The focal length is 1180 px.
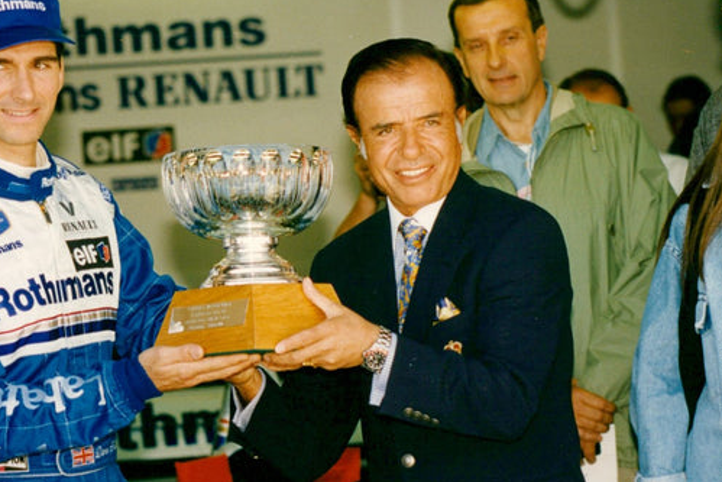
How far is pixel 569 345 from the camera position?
2.14 meters

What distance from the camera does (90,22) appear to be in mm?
5593

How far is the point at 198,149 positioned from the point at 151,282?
39 centimetres

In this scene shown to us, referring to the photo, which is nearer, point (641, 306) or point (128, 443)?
point (641, 306)

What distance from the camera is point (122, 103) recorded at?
5.62m

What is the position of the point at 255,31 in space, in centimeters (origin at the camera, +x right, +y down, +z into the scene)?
(-50, -100, 565)

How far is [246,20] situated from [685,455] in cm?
379

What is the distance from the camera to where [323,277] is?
7.63 ft

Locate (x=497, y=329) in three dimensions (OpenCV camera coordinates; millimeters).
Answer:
(238, 154, 2048)

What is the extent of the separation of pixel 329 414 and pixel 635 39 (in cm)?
404

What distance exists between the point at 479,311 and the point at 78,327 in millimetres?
833

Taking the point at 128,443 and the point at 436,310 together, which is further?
the point at 128,443

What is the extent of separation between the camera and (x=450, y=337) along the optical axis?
2091mm

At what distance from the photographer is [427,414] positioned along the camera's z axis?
1970mm

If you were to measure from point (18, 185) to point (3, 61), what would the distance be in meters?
0.25

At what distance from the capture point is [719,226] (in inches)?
92.7

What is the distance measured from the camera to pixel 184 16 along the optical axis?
221 inches

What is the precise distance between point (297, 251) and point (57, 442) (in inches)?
99.6

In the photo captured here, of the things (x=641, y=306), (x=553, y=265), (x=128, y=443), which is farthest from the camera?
(x=128, y=443)

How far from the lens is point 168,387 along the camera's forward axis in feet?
7.08

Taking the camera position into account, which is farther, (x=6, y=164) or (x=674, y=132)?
(x=674, y=132)

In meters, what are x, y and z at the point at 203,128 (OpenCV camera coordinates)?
(-0.75, -0.54, 5.64)

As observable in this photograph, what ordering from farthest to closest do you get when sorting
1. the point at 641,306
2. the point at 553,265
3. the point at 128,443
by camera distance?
the point at 128,443 > the point at 641,306 > the point at 553,265
